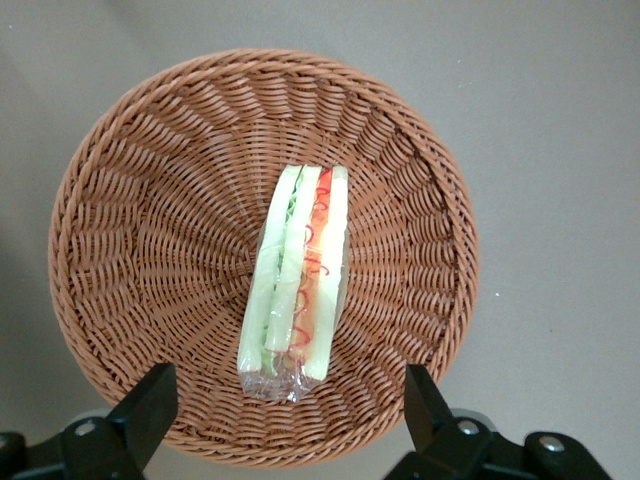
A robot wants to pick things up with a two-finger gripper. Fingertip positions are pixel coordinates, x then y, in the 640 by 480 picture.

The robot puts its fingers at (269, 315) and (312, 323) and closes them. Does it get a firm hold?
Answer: No

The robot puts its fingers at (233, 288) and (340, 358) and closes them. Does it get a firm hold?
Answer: Yes

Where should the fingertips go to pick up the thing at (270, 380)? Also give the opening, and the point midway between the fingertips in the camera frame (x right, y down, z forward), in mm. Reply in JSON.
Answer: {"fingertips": [[221, 304], [363, 305]], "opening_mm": 81, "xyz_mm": [-17, 34, 221]}

